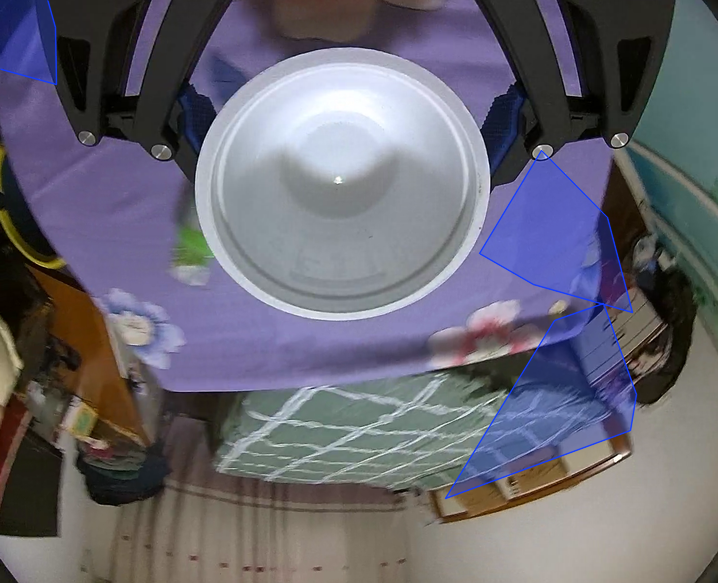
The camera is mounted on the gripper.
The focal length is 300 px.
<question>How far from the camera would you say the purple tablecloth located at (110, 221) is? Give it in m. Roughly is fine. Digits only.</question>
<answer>0.21</answer>
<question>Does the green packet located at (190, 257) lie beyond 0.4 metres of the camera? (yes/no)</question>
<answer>no</answer>
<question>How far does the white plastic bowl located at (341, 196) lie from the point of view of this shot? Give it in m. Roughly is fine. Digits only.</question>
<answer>0.11</answer>
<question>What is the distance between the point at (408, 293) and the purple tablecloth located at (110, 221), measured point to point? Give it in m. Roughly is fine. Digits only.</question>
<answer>0.29</answer>
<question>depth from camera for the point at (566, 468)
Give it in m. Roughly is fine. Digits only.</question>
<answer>1.44</answer>
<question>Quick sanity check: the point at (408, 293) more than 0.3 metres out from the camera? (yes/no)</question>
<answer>no</answer>
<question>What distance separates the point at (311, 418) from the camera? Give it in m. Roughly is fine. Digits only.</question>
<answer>0.93</answer>
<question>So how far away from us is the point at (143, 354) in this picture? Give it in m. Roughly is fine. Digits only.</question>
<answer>0.34</answer>
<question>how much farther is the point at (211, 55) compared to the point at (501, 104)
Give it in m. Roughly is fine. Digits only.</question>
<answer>0.07</answer>
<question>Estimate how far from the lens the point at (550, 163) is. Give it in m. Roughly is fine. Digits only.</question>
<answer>0.20</answer>
